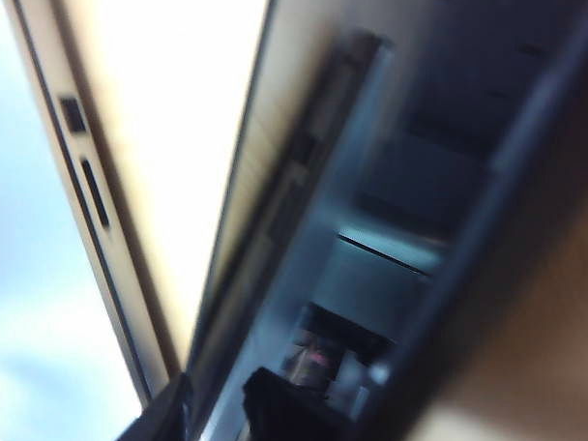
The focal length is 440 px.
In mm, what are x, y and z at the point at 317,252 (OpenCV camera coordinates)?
(6, 9, 118)

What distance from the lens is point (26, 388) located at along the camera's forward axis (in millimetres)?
256

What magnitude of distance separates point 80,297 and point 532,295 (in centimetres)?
15.6

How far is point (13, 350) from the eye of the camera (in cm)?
25.2

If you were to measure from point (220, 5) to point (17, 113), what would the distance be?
97mm

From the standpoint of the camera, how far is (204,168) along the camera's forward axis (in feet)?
0.45

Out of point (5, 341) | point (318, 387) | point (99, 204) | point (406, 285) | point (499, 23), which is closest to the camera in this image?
point (499, 23)

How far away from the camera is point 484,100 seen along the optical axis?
0.09 metres

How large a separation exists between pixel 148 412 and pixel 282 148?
67 millimetres

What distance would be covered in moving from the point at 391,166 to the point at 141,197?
98 mm

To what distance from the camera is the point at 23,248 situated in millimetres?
196

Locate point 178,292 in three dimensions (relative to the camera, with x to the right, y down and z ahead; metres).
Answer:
(-0.043, 0.027, 0.164)

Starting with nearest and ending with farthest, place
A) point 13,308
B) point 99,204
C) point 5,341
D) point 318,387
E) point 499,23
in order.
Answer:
1. point 499,23
2. point 318,387
3. point 99,204
4. point 13,308
5. point 5,341

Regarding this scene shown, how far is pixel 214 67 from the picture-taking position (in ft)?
0.40

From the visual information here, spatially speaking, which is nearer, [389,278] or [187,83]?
[389,278]

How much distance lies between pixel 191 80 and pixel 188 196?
3.7cm

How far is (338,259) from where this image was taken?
0.12 metres

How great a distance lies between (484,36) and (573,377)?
6.9 centimetres

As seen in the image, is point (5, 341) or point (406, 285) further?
point (5, 341)

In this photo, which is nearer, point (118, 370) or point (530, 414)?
point (530, 414)

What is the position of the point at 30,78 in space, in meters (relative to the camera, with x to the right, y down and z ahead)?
(-0.090, -0.048, 0.151)

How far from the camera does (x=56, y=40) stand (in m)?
0.15

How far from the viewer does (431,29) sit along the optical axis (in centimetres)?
9.0
